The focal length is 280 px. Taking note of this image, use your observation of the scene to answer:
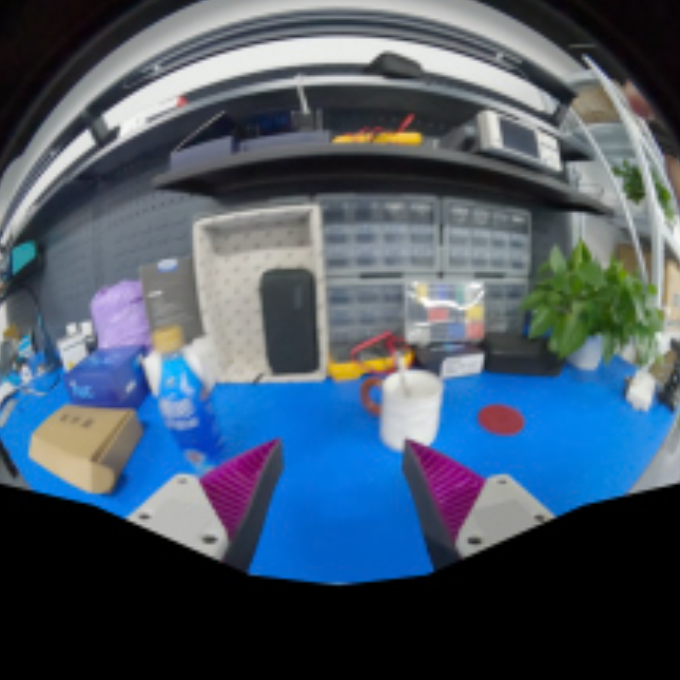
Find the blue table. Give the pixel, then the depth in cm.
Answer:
[555,457], 33.4 cm

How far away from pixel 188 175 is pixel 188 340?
0.408m

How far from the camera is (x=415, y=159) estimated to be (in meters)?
0.506

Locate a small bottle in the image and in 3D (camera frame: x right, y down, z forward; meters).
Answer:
[178, 396], at (-0.208, 0.074, 0.307)

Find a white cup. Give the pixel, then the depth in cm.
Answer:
[412, 406], 38.5 cm

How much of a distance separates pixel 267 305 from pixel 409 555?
523 millimetres

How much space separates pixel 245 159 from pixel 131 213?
60.5 centimetres

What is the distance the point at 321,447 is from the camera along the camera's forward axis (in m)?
0.441

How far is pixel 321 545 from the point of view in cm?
26.9

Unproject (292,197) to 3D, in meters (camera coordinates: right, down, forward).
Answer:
(-0.140, -0.418, 0.730)

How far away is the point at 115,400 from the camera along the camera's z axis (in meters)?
0.491

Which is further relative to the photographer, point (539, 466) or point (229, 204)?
point (229, 204)

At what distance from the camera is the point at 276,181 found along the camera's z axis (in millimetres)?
678

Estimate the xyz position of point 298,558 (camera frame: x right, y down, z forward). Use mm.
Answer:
(-49, 262, 249)

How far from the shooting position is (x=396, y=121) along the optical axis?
0.641 metres

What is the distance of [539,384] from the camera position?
0.551m

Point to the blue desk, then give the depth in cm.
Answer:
(333,504), 33.1 cm

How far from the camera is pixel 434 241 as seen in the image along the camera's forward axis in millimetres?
657

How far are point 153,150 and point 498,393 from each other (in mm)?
1252

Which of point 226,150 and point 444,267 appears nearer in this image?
point 226,150

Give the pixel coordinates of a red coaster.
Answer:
(501,419)

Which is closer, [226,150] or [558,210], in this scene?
[226,150]
